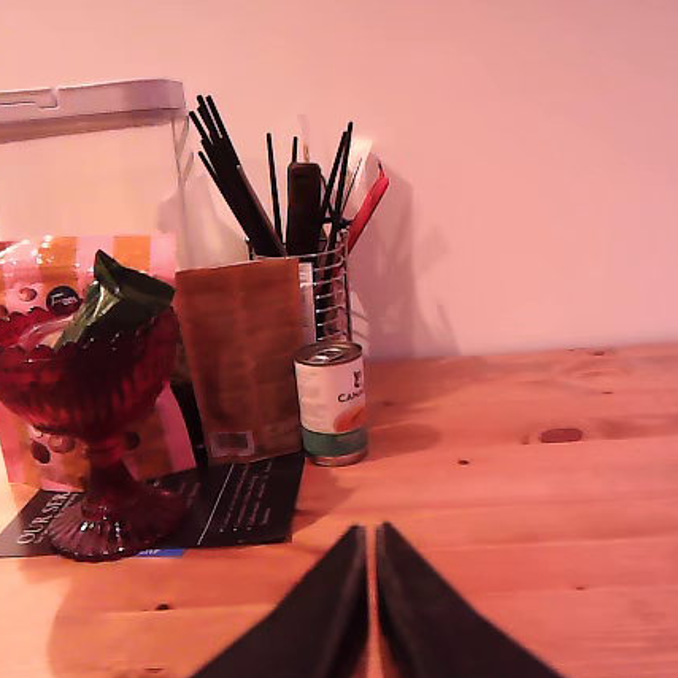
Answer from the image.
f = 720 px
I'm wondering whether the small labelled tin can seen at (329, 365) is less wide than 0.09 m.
Yes
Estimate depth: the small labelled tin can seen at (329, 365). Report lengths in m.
0.525 m
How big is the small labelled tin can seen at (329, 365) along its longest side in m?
0.095 m
